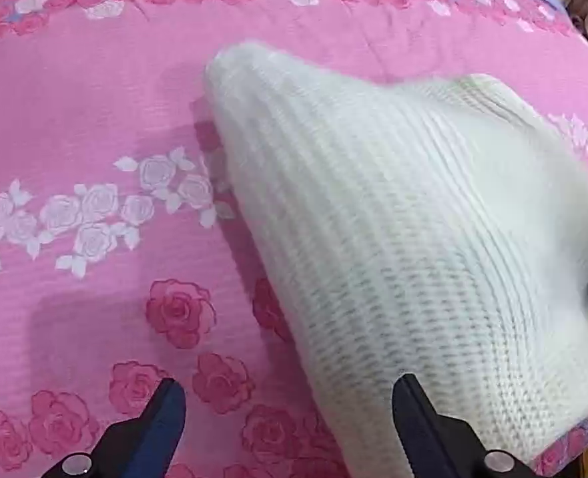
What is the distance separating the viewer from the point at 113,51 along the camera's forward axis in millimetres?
287

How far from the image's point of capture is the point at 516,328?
0.151 m

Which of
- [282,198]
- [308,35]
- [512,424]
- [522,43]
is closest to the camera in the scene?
[512,424]

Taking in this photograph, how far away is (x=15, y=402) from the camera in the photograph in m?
0.166

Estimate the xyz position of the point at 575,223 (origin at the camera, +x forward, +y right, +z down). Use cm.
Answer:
(19.8, 16.3, -1.2)

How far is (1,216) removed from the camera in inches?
8.17

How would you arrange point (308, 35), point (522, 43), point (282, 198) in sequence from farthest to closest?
point (522, 43) > point (308, 35) > point (282, 198)

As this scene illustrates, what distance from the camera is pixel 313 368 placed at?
17.2cm

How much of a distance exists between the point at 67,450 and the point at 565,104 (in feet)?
2.055

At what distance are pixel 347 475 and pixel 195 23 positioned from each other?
36.4 centimetres

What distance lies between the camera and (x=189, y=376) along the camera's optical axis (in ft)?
0.651

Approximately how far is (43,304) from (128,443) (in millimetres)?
155

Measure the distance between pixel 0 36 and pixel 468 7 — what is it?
1.886 feet

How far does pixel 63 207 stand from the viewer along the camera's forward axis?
0.221 metres

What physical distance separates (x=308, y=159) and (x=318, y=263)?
0.050m

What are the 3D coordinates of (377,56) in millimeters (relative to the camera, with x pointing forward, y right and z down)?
(360, 79, -175)

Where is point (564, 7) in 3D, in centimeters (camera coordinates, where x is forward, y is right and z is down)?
(66.1, 60.2, -53.5)

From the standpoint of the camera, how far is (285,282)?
0.609 ft

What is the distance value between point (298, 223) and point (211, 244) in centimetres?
7.2

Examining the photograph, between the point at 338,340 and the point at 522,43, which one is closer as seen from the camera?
the point at 338,340

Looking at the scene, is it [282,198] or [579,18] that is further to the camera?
[579,18]

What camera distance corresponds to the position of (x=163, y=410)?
0.094 m

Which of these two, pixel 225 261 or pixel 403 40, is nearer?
pixel 225 261
